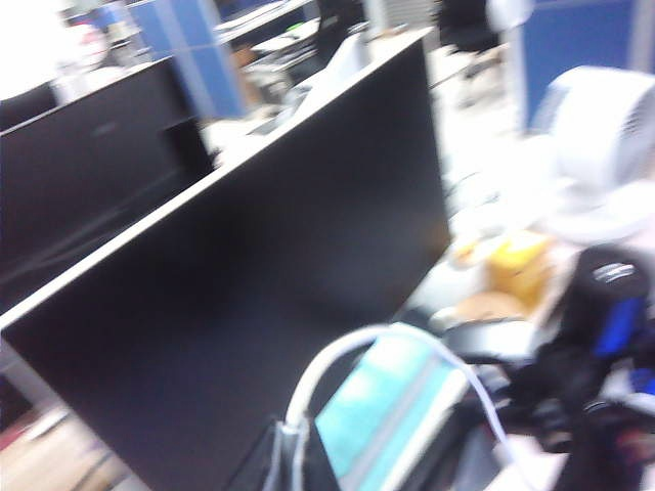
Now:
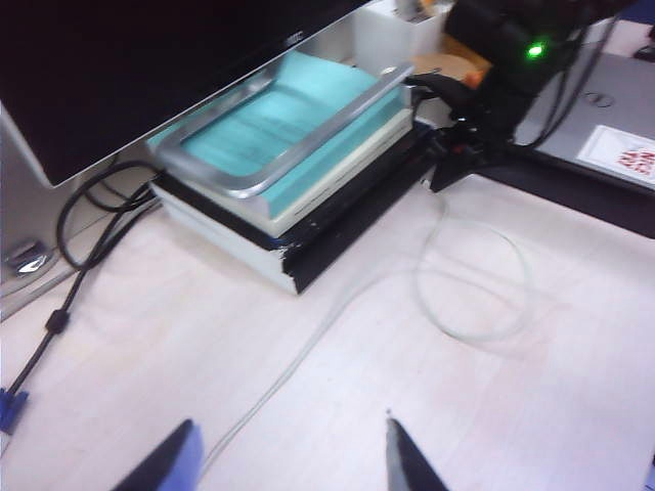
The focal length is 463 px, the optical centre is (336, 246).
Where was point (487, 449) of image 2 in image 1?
out of view
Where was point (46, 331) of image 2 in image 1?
out of view
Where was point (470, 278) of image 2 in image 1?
out of view
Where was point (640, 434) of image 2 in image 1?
out of view
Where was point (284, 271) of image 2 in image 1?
out of view
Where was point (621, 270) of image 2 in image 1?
out of view
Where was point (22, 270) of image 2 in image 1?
out of view
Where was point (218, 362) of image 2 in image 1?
out of view
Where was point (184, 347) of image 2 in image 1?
out of view
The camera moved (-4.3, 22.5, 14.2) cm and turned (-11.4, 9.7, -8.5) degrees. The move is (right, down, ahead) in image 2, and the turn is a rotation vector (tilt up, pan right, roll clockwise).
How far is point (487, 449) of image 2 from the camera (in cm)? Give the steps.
Match in image 1: out of view, so can't triangulate
Depth: about 36.2 cm
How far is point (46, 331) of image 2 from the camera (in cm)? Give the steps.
Match in image 1: out of view, so can't triangulate
Depth: about 45.7 cm
